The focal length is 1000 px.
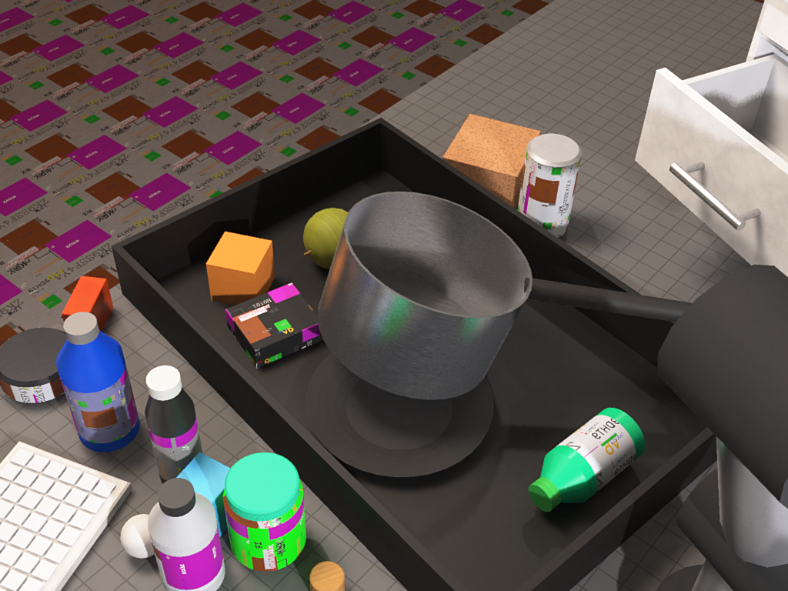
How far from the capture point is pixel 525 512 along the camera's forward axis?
3.180 feet

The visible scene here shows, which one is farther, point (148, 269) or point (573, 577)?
point (148, 269)

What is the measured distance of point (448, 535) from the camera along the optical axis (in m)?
0.949

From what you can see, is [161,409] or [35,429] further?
[35,429]

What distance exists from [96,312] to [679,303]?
2.053 ft

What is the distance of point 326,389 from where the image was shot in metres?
1.059

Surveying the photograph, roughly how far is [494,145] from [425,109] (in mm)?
203

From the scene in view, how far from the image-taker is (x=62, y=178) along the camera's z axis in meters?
2.289

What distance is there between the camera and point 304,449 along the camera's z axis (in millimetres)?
948

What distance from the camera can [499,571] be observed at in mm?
923

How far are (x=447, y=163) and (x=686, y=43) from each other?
0.602 metres

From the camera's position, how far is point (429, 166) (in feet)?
4.163

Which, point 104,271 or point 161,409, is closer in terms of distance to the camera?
point 161,409

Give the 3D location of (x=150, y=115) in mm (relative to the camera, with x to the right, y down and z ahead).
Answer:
(-604, -448, 2480)

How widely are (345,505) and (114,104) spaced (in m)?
1.838

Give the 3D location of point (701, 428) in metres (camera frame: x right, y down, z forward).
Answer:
(0.323, 0.139, 1.049)

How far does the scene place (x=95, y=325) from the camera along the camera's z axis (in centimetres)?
92.4
